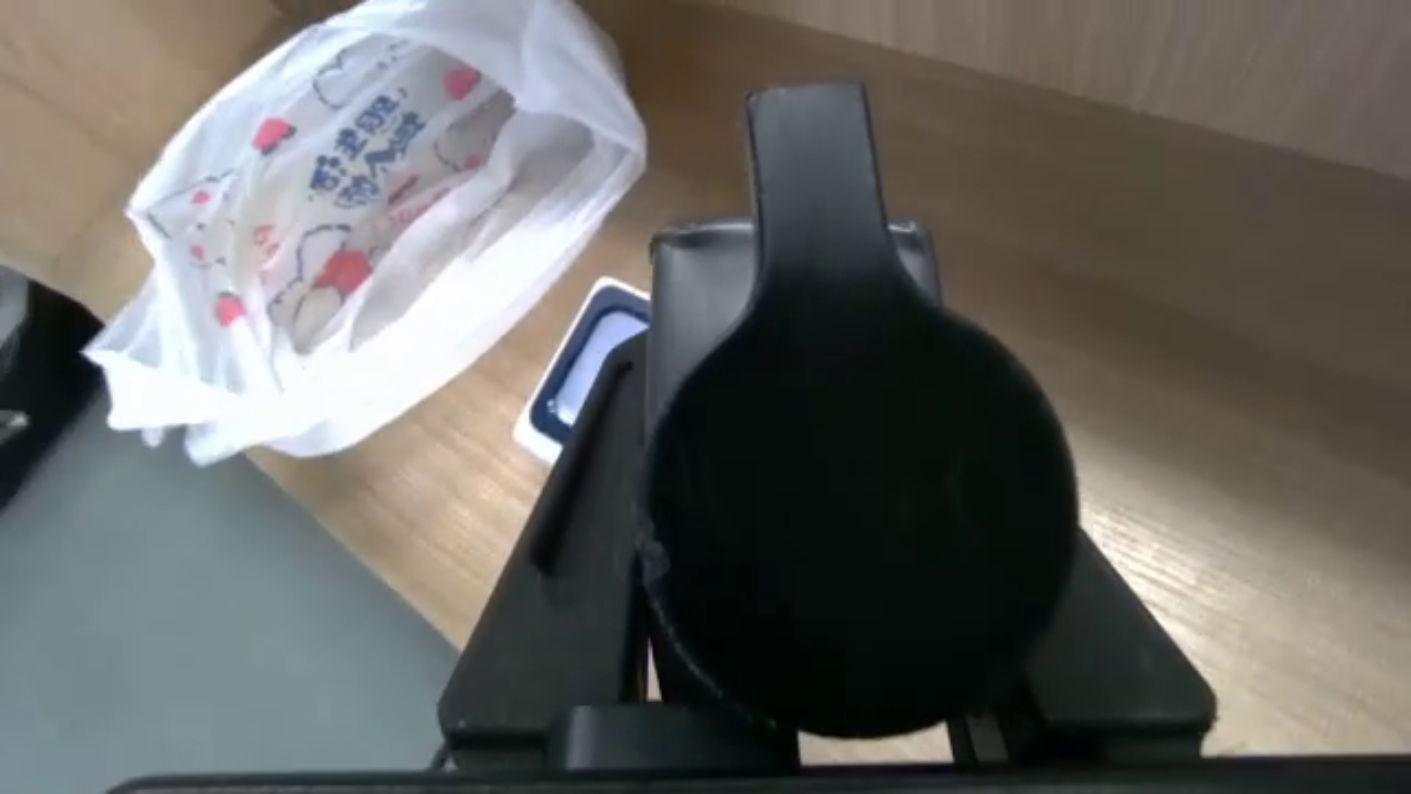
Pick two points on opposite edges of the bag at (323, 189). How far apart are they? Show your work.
Real size ≈ 21.5 cm
Endpoints: (235, 79), (464, 365)
Apparent size = sqrt((464 - 235)^2 + (365 - 79)^2) = 366 px
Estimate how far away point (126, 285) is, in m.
0.630
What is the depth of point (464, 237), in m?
0.527
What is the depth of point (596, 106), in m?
0.457
